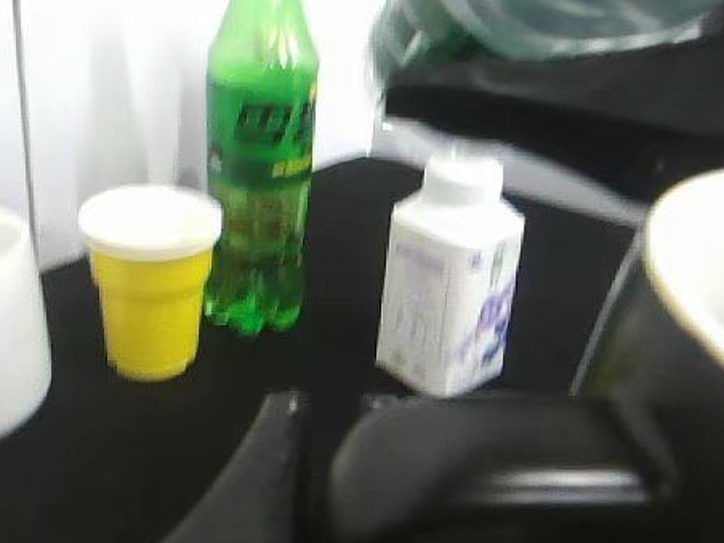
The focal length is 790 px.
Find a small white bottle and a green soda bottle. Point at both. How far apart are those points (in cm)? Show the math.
Small white bottle: at (450, 284), depth ≈ 38.8 cm
Green soda bottle: at (261, 122), depth ≈ 40.6 cm
Difference in the image plane ≈ 12.5 cm
Depth difference = 40.6 − 38.8 = 1.8 cm
Total distance = √(difference in the image plane² + depth difference²) = √(12.5² + 1.8²) = 12.6 cm
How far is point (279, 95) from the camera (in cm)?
40.1
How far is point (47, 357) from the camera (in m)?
0.40
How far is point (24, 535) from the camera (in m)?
0.31
